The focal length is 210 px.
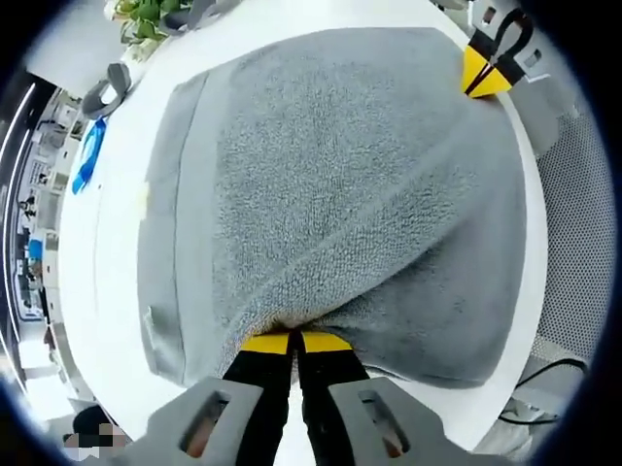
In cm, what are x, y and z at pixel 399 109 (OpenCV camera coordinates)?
(6.8, -9.1, 11.5)

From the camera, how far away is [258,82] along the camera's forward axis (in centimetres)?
14.6

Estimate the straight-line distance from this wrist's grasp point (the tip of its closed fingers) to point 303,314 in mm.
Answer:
24

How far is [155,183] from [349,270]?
0.650 feet

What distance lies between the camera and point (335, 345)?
0.08m

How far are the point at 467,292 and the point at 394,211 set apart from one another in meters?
0.07

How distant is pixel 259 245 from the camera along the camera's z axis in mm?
126

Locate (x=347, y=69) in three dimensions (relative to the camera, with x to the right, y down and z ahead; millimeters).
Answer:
(36, -140, 128)

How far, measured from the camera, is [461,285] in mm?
99

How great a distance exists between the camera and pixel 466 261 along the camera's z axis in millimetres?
100

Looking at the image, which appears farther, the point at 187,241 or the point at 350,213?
the point at 187,241

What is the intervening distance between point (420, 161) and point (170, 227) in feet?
0.64

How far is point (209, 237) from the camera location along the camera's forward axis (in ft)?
0.45

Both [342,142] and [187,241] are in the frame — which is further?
[187,241]

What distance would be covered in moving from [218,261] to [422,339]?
0.14 meters

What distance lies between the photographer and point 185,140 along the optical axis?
0.526 ft

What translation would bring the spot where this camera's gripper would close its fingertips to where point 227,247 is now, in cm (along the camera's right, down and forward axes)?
(-4.9, -4.3, 0.8)

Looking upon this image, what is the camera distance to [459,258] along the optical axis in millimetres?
101

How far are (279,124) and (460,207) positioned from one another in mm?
136

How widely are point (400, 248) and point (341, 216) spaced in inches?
1.51

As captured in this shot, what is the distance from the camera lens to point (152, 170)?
169 mm

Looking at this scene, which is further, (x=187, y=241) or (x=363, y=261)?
(x=187, y=241)

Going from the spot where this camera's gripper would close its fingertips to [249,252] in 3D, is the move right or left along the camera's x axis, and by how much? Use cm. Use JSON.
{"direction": "left", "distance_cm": 3.2}

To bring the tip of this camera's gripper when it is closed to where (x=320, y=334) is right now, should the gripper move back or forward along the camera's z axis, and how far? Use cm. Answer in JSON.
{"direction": "back", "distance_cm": 3.2}

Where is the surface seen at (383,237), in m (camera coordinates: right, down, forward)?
(0.042, 0.000, 0.105)
